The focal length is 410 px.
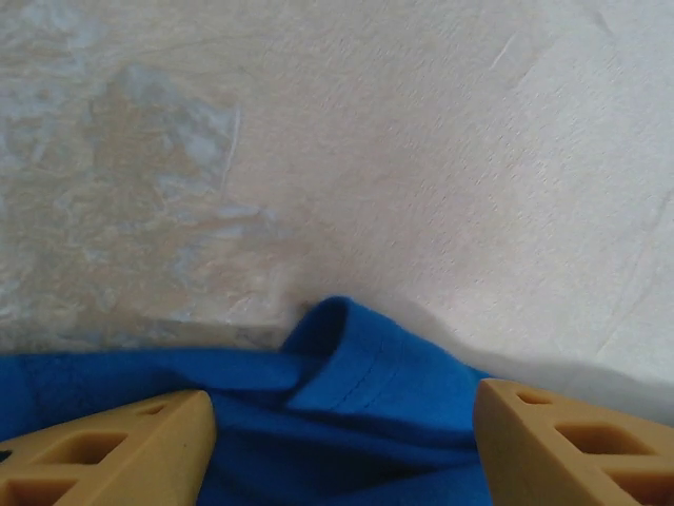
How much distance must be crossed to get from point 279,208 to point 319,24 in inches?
1.48

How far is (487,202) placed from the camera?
111mm

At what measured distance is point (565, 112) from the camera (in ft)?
0.370

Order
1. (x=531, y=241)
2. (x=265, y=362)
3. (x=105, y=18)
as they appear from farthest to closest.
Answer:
1. (x=531, y=241)
2. (x=265, y=362)
3. (x=105, y=18)

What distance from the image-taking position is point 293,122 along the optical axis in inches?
3.34

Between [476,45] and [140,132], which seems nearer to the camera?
[140,132]

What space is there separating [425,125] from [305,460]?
0.087 meters

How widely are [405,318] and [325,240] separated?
1.32 inches

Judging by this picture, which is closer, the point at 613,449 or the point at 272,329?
the point at 613,449

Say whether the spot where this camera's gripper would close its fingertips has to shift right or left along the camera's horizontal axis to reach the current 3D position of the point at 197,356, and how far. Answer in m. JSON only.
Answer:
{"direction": "left", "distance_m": 0.029}

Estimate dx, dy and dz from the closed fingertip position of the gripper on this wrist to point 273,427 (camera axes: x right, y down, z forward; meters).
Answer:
(-0.015, 0.008, 0.003)

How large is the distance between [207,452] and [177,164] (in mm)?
65

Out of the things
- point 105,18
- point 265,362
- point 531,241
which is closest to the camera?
point 105,18

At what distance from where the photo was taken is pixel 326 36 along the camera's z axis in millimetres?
83

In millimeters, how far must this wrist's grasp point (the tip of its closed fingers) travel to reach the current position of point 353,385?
6

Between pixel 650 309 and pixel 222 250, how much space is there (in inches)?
6.46

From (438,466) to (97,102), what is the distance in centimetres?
12.1

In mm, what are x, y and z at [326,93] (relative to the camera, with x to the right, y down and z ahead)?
(-1, -33, 86)

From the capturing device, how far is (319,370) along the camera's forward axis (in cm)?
9.5

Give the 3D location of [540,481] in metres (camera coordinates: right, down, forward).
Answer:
(0.033, 0.036, 0.064)

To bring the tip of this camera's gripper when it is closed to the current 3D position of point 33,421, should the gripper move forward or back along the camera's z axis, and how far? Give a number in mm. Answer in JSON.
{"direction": "back", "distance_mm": 18}

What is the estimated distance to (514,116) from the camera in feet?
0.349

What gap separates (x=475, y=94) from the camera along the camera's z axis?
0.100 metres

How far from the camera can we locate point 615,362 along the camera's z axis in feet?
0.518

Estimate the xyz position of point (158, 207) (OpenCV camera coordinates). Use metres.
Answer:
(-0.034, -0.008, 0.079)

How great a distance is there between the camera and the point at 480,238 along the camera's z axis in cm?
11.3
